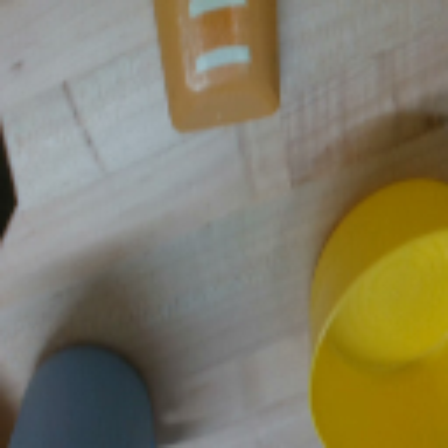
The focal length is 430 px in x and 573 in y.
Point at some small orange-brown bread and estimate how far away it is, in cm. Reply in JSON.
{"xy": [218, 57], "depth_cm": 15.3}
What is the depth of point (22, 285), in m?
0.215
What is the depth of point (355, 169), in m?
0.203
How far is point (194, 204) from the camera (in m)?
0.204
